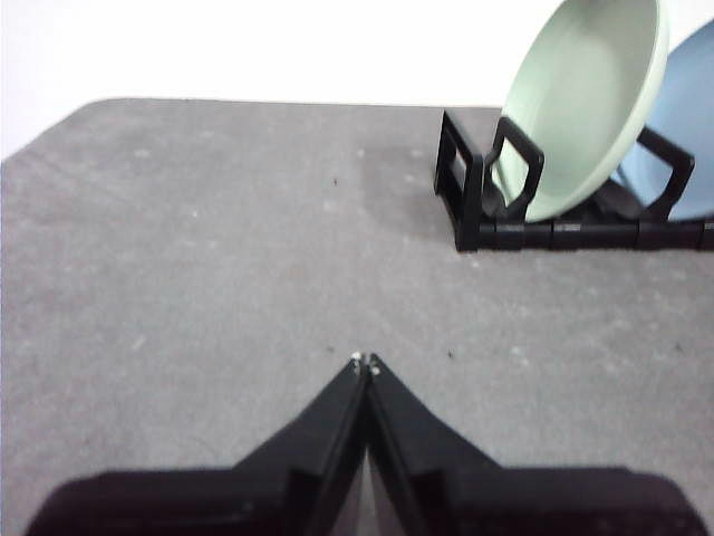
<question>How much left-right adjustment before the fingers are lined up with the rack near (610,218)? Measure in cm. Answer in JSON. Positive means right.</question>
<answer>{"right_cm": 21}</answer>
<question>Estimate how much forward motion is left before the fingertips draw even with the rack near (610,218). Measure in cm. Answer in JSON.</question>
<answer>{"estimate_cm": 31}</answer>
